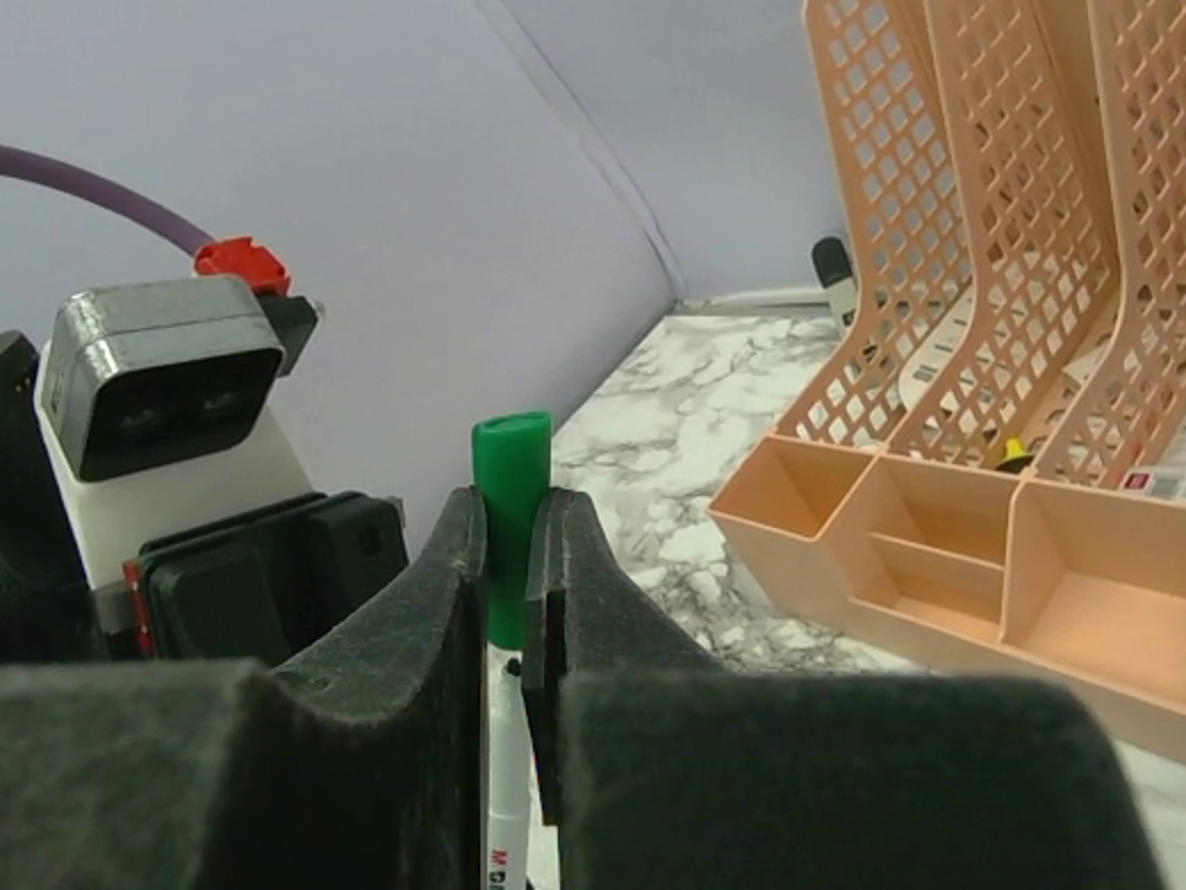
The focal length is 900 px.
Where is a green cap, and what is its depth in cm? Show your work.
Position in the image: (513, 483)
Endpoints: (512, 415), (512, 649)
Size in pixels = 649 − 415 = 234 px
Physical size ≈ 3.6 cm
Depth = focal length × physical size ÷ size in pixels = 900 × 3.6 ÷ 234 = 13.8 cm
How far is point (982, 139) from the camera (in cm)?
50.0
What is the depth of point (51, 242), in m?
0.668
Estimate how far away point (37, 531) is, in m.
0.242
